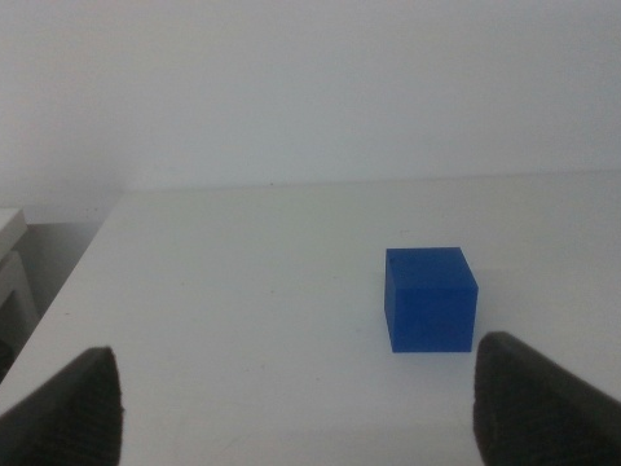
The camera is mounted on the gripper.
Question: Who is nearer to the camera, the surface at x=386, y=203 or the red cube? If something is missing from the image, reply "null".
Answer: null

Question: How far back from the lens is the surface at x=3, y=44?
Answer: Approximately 57.4 cm

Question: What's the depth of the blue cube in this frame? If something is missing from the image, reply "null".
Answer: Approximately 36.9 cm

